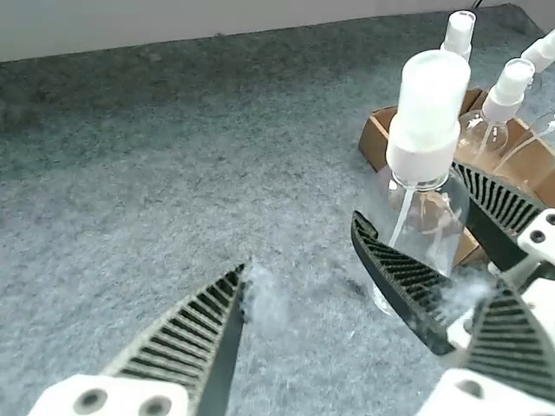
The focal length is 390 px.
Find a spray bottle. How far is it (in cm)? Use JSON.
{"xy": [457, 42], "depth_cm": 28.9}
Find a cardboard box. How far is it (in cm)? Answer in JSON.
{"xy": [536, 156], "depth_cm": 38.8}
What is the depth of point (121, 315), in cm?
27.7
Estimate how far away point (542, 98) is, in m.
0.488
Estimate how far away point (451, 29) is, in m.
0.285
